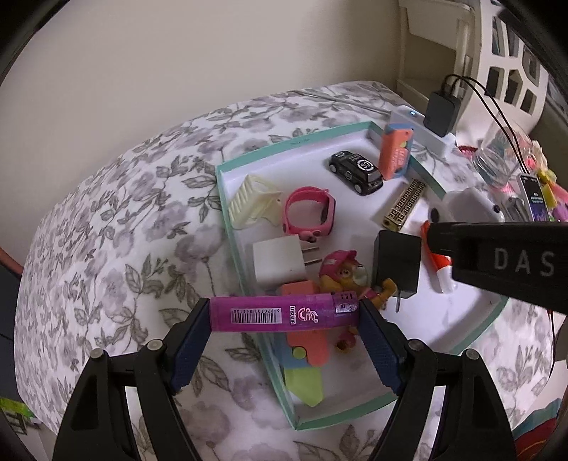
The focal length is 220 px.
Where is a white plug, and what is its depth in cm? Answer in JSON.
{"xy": [280, 264], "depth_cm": 17.8}
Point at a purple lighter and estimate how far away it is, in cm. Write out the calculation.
Position in the image: (284, 315)
Edges: (282, 295), (284, 332)
Size in pixels = √((284 - 282)² + (332 - 295)²) = 37 px
True size ≈ 1.9 cm
Depth = focal length · true size / size in pixels = 220 · 1.9 / 37 = 11.3 cm
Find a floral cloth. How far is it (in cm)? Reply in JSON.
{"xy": [107, 220], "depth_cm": 30.2}
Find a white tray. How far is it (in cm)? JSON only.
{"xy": [458, 319], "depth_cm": 14.8}
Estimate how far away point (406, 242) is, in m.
0.165
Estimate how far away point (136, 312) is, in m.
0.207
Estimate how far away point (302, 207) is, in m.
0.236
